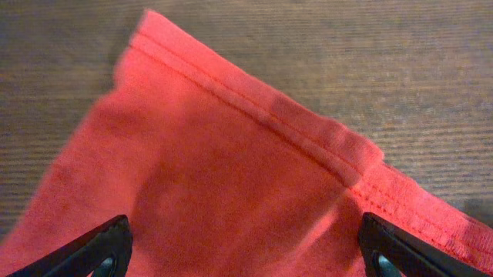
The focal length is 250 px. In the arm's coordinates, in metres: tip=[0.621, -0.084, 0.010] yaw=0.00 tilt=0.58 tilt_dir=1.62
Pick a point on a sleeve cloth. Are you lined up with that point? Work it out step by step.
Sleeve cloth: pixel (216, 177)
Going straight down, the gripper lands at: (246, 222)
Offset right in the image ≈ -0.013 m
Offset up in the image ≈ 0.019 m
Image right, in the arm's axes = (cos(yaw), sin(yaw)) = (cos(0.00), sin(0.00)) = (1.000, 0.000)
Image up, in the arm's axes = (-sin(yaw), cos(yaw)) = (0.000, 1.000)
Move = offset right × image right + offset up × image up = -0.013 × (1.000, 0.000) + 0.019 × (0.000, 1.000) = (-0.013, 0.019) m
New position = tip + move = (0.621, -0.084) + (-0.013, 0.019) = (0.608, -0.065) m
Length of the move = √((-0.013)² + 0.019²) = 0.023 m
Lined up (within 0.02 m)? 0.023 ≥ 0.02, so no
